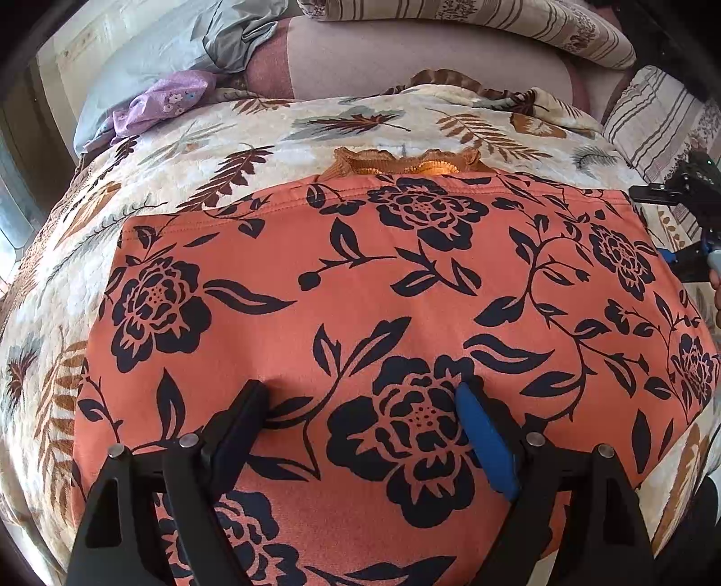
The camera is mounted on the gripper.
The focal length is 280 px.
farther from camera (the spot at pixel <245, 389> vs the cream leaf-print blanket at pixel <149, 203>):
the cream leaf-print blanket at pixel <149, 203>
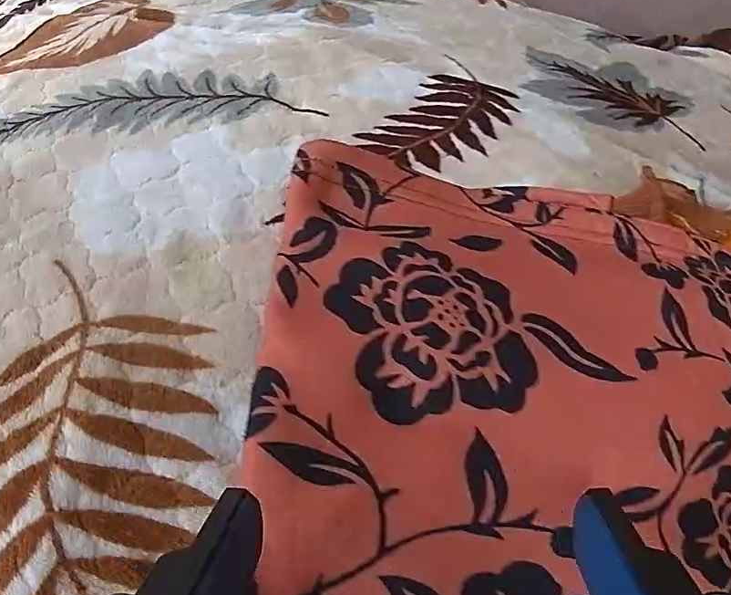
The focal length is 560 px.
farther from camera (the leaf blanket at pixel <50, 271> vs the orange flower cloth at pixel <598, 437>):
the leaf blanket
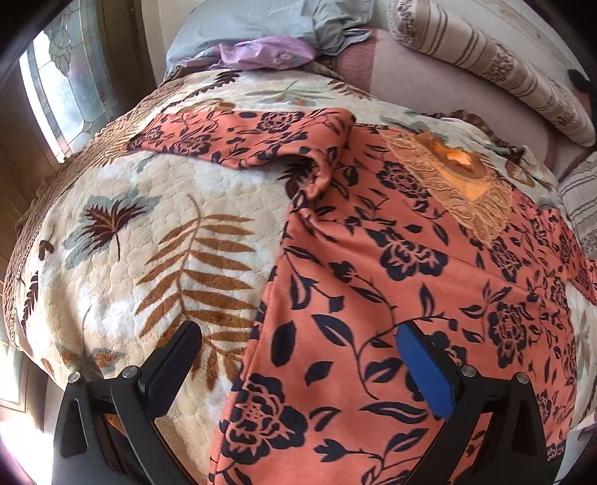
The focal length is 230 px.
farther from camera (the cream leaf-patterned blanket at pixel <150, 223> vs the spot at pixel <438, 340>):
the cream leaf-patterned blanket at pixel <150, 223>
